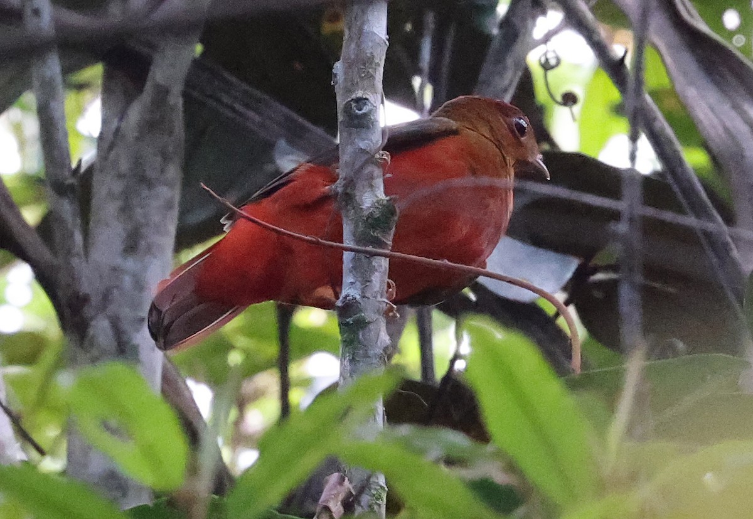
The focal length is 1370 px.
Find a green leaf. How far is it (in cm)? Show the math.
Location: (531, 414)
Edge pixels: (474, 319), (584, 500)
Size in pixels = sqrt((584 - 474)**2 + (500 - 319)**2) = 212 px
True size ~ 6.4 cm
Distance = focal length * true size / size in pixels = 1370 * 6.4 / 212 = 41.4 cm
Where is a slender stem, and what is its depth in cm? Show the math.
Location: (283, 356)
Edge pixels: (283, 303), (283, 418)
Size in pixels = 418 - 303 = 115 px
True size ~ 6.4 cm
Distance = focal length * true size / size in pixels = 1370 * 6.4 / 115 = 76.2 cm
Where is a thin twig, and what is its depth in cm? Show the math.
Location: (418, 262)
Edge pixels: (201, 186), (575, 322)
Size in pixels = sqrt((575 - 201)**2 + (322 - 186)**2) = 398 px
True size ~ 15.7 cm
Distance = focal length * true size / size in pixels = 1370 * 15.7 / 398 = 54.0 cm
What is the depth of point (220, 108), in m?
0.829
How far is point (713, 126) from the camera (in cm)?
68.3
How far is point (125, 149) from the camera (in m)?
0.719
